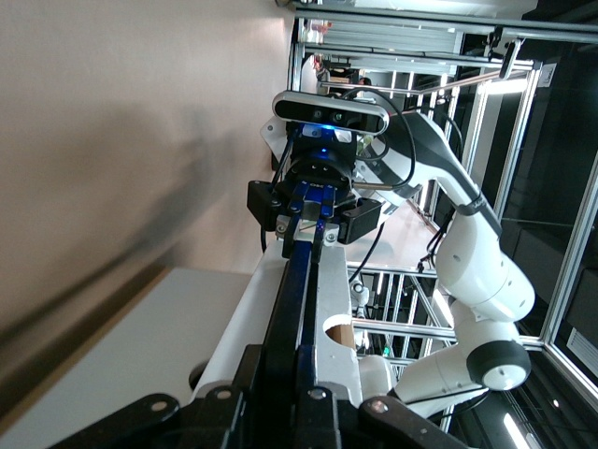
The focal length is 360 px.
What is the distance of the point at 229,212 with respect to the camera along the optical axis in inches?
27.15

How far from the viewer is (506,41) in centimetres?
119.7

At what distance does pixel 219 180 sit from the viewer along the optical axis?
59.8 centimetres

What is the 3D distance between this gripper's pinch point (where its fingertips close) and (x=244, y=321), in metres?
0.039

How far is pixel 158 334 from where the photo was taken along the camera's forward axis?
0.290 metres

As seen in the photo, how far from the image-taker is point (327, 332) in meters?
0.198

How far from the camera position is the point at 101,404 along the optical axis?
0.219m

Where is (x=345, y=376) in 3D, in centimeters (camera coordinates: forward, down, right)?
(16.2, 6.6, 1.9)

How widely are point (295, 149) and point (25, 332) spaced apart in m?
0.258

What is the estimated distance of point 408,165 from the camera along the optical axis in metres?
0.511

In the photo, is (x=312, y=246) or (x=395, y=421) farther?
(x=312, y=246)

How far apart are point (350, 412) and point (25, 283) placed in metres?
0.209

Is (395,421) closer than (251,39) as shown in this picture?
Yes

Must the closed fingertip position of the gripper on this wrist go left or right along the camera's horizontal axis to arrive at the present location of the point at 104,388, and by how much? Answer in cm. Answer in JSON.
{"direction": "left", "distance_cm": 11.7}

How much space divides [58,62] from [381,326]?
1477 mm

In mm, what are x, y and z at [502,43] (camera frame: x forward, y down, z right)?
(1202, -620, 671)

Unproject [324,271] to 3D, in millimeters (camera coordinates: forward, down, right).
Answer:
(254, 30, 16)

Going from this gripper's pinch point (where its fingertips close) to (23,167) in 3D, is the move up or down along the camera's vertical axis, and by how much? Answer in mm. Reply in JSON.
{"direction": "up", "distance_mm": 97}

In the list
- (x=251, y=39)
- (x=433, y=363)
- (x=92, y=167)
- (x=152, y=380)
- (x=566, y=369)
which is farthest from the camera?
(x=566, y=369)

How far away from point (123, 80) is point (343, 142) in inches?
7.91

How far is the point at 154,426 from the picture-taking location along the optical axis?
0.336 ft

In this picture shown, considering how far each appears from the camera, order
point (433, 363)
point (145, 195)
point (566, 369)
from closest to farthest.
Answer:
1. point (145, 195)
2. point (433, 363)
3. point (566, 369)

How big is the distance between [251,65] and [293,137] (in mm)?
479

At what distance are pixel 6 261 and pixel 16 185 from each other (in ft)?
0.140

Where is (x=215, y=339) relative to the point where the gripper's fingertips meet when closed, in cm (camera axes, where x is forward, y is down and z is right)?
(12.6, 2.6, -5.9)

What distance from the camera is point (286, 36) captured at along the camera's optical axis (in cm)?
123.3

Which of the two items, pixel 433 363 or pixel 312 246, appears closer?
pixel 312 246
